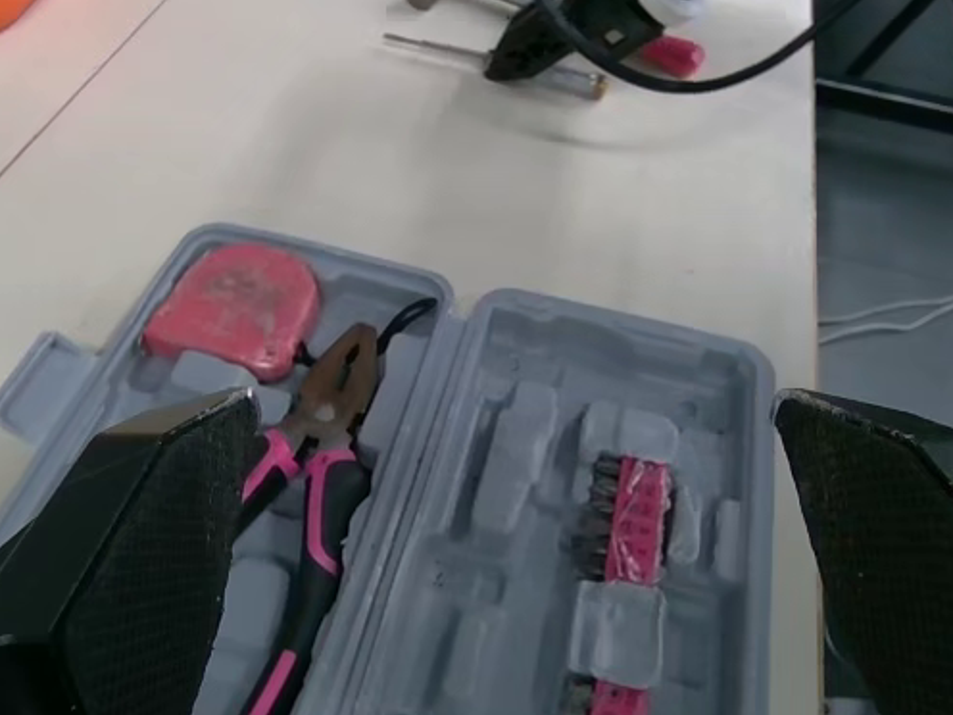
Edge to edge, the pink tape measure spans six centimetres.
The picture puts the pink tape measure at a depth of thirty centimetres.
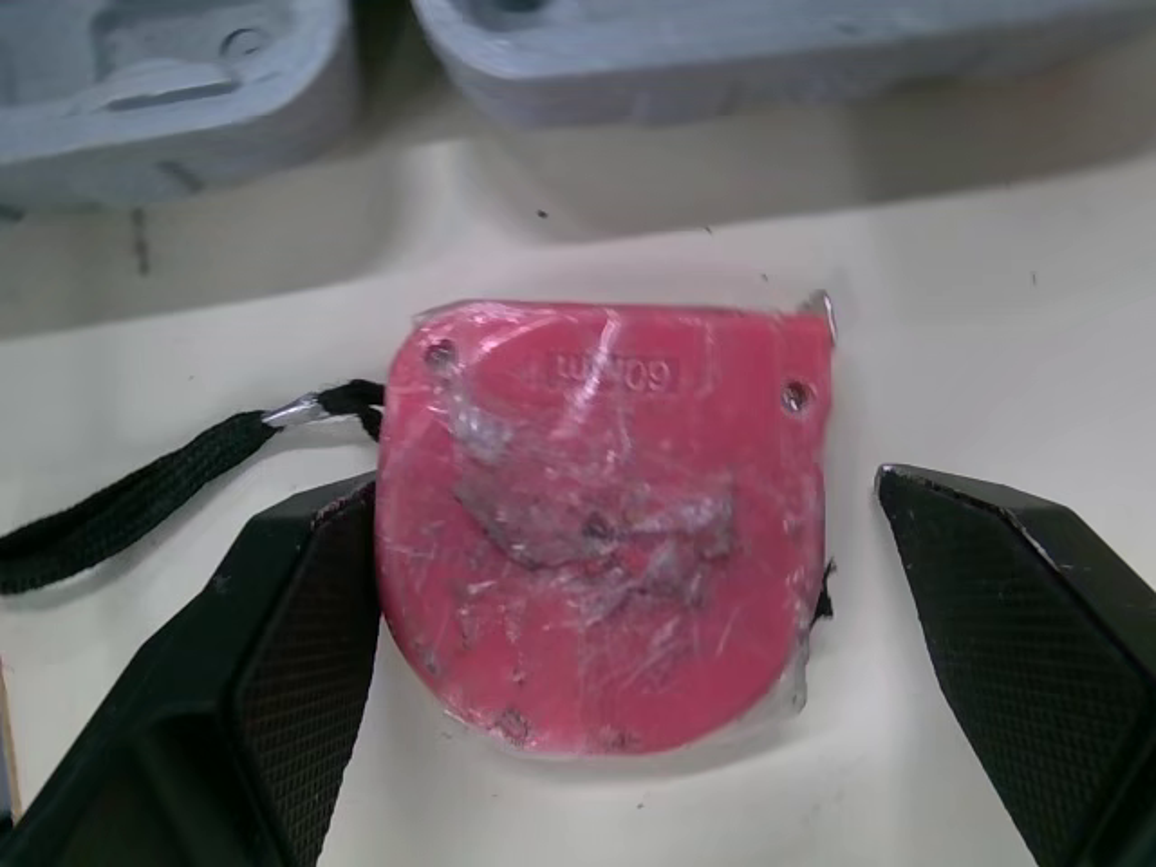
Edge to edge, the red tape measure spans five centimetres.
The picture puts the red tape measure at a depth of eight centimetres.
